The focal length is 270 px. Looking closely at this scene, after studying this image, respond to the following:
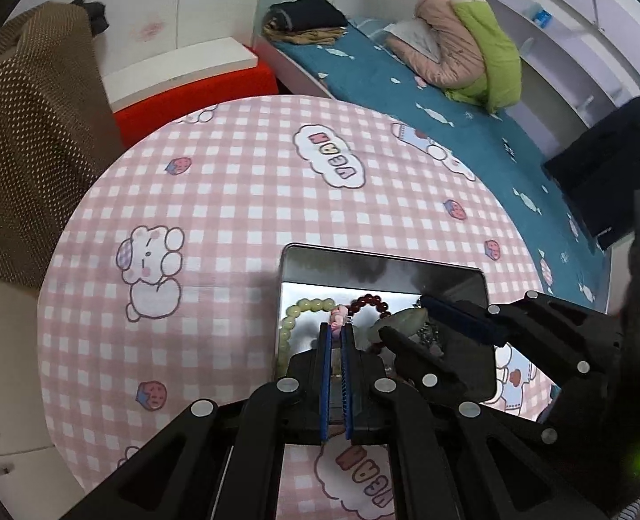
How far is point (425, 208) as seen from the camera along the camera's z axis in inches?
10.82

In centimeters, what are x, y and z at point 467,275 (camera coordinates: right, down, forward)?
(10.6, 1.1, 17.8)

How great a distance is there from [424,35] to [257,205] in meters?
1.349

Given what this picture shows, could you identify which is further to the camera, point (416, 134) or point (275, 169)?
point (416, 134)

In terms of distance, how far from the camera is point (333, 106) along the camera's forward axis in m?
0.309

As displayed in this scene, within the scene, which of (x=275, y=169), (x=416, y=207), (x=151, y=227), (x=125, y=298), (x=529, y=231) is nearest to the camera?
(x=125, y=298)

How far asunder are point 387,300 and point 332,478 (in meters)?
0.150

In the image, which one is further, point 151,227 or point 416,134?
point 416,134

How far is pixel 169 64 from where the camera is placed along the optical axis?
2.462 ft

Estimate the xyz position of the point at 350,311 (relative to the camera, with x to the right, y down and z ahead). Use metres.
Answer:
(0.022, 0.037, 0.196)

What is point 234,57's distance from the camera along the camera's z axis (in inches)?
32.35

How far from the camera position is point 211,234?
0.209 metres

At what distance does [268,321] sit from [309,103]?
0.262 m

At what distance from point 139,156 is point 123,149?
0.800 m

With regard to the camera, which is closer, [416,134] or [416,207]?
[416,207]

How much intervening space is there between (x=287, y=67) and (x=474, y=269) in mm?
1109

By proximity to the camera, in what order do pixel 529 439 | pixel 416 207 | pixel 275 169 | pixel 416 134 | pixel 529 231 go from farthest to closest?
1. pixel 529 231
2. pixel 416 134
3. pixel 416 207
4. pixel 275 169
5. pixel 529 439

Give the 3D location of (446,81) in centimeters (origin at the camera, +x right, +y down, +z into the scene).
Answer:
(55.5, -80.8, 94.2)

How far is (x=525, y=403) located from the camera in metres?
0.208

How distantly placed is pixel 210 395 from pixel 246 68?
1.119 meters

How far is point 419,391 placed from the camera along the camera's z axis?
4.24 inches

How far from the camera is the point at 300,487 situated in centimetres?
14.7

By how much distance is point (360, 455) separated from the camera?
0.165 m
